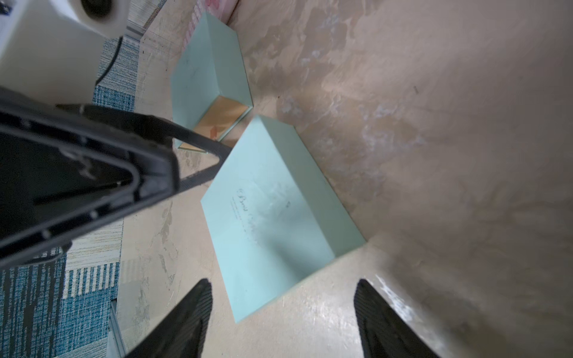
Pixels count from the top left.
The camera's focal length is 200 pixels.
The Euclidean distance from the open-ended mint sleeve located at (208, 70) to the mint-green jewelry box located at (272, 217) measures 14.2 cm.
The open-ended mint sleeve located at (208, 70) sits 18.2 cm from the camera.
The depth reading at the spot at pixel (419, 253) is 9.8 cm.
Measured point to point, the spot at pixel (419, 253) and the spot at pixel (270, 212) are 7.9 cm apart.
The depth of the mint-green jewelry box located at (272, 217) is 12.1 cm.
